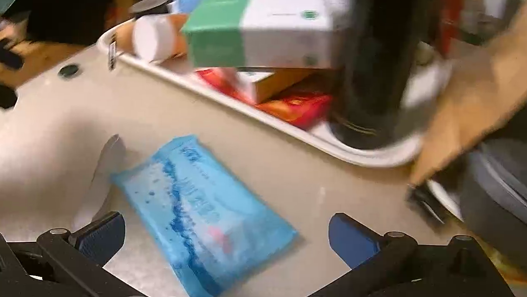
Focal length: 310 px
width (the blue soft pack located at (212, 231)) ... 7.0 centimeters
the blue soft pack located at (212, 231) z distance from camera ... 19.1 centimeters
